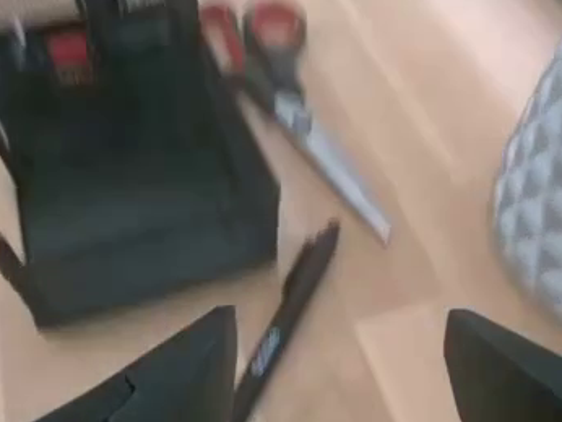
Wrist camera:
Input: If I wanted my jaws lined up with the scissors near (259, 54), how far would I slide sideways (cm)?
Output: 3.1 cm left, roughly.
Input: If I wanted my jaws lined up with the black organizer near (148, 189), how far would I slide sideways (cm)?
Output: 7.9 cm left, roughly.
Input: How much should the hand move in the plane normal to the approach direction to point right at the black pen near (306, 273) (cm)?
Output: It's 0.5 cm left and 3.1 cm down in the gripper's frame.
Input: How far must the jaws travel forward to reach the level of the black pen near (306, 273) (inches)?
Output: I'd say 4.6 in.
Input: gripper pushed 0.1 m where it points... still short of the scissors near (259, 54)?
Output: Yes.
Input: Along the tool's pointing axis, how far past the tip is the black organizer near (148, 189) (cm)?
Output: 14.8 cm ahead.
